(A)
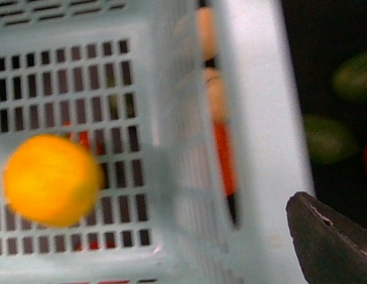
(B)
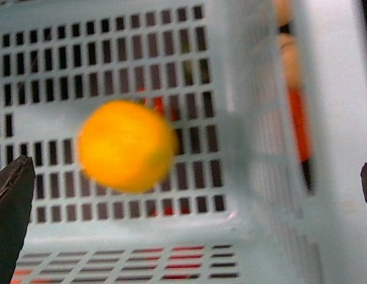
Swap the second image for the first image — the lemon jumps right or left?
Left
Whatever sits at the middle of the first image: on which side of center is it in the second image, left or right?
Right
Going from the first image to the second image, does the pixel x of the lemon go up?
Yes
